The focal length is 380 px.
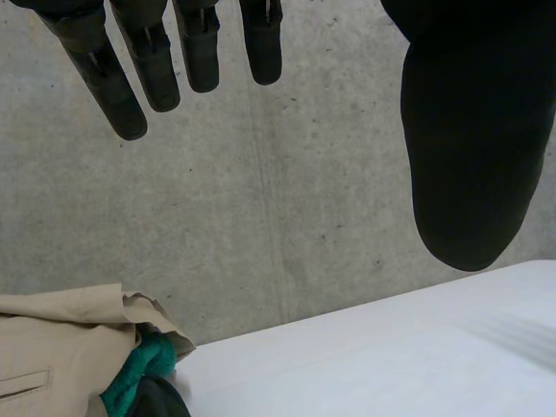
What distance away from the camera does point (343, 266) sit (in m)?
0.767

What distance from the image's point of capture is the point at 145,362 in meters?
0.369

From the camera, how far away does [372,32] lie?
2.510 feet

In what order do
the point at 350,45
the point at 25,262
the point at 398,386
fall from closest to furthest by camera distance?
the point at 398,386 → the point at 25,262 → the point at 350,45

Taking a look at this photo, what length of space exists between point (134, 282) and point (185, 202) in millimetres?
166

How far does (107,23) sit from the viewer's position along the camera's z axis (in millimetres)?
614

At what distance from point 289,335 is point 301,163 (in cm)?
31.9

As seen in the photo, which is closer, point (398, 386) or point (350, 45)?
point (398, 386)

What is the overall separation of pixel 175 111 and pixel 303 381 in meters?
0.482

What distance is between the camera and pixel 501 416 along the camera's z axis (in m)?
0.388

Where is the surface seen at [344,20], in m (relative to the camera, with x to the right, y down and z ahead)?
(0.132, -0.374, 0.746)

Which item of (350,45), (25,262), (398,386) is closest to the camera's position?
(398,386)

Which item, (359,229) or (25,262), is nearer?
(25,262)

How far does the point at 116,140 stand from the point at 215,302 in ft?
1.098

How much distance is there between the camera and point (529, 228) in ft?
2.976

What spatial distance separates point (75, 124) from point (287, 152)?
0.372 metres

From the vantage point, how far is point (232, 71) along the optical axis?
0.686m

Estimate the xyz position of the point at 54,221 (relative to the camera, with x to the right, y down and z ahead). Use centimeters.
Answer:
(-36.9, 2.1, 61.0)

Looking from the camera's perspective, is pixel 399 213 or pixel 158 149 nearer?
pixel 158 149

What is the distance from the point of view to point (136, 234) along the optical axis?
64.8cm

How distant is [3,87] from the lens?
1.903 ft

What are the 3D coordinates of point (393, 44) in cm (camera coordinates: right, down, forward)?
(23.9, -34.0, 78.0)

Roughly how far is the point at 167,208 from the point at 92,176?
0.440ft
